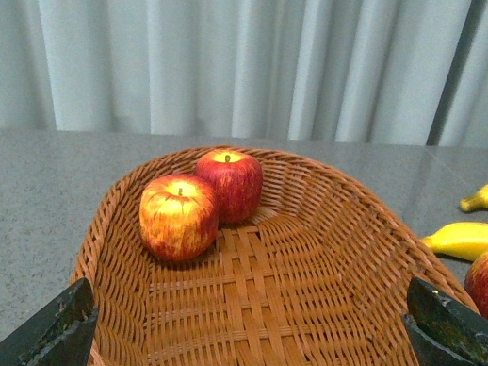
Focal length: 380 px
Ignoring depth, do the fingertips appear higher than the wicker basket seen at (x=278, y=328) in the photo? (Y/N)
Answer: Y
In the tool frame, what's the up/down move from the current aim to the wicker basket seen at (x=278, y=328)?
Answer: 0.141 m down
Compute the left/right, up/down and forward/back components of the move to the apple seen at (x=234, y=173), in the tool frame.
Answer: 0.013 m right; 0.076 m down; 0.232 m forward
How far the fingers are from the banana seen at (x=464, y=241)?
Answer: 0.343 m
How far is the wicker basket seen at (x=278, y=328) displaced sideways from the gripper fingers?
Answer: 0.040 m right
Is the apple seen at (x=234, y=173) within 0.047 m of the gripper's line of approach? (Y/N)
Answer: N
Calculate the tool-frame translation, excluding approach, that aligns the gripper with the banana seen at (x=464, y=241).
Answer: 0.233 m right; 0.137 m down
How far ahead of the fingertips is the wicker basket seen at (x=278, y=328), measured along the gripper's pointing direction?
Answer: 0.110 m
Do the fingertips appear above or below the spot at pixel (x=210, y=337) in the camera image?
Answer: above
